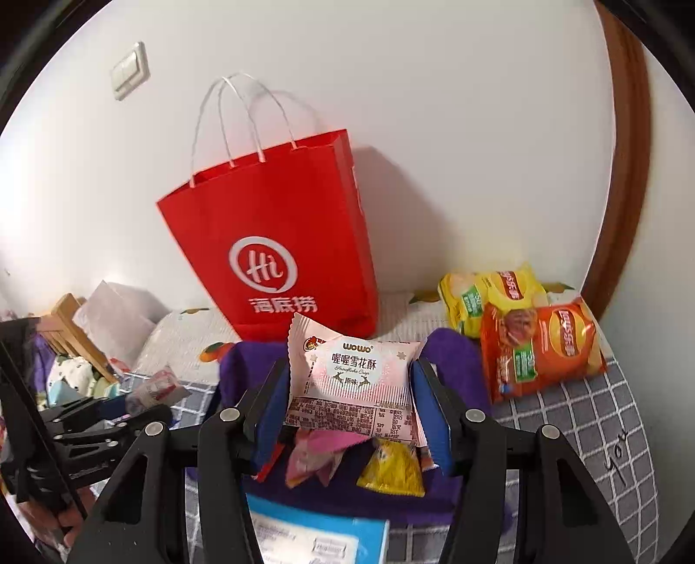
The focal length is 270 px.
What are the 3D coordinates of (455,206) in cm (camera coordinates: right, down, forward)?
(15.0, -13.0, 35.6)

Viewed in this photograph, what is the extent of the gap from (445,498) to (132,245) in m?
0.68

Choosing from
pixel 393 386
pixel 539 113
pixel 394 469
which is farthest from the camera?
pixel 539 113

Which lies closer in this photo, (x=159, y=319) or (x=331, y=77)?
(x=331, y=77)

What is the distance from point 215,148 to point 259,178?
17.2 centimetres

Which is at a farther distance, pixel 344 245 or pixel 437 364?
pixel 437 364

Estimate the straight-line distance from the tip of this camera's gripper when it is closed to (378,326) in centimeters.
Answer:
28.1

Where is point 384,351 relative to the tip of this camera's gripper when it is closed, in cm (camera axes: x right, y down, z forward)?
(1.3, -1.2, -1.4)

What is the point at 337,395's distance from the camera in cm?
10.8

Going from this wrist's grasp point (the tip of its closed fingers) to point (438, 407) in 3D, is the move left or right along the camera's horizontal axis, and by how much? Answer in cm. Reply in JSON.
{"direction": "right", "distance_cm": 2.7}

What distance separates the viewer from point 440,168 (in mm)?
321

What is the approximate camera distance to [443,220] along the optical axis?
14.65 inches

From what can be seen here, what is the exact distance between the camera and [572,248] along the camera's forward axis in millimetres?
372

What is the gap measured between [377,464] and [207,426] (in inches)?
8.02

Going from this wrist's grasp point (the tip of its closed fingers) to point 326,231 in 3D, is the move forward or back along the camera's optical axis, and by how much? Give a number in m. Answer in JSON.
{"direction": "forward", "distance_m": 0.133}

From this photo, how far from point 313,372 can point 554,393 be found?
1.048 ft

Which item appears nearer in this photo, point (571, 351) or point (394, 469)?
point (394, 469)

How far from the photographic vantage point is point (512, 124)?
0.855 ft

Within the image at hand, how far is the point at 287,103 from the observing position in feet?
0.89

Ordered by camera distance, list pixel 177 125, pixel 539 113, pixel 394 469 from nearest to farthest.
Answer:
pixel 394 469 < pixel 539 113 < pixel 177 125

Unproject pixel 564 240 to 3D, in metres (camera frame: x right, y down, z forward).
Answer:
(0.382, -0.100, 0.365)

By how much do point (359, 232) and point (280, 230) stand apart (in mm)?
91

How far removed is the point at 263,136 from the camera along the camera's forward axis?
301 mm

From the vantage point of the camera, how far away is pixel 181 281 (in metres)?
0.48

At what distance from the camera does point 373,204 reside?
0.37 meters

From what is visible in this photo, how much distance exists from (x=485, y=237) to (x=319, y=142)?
285 millimetres

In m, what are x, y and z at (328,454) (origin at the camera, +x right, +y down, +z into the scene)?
(-0.024, 0.157, 0.230)
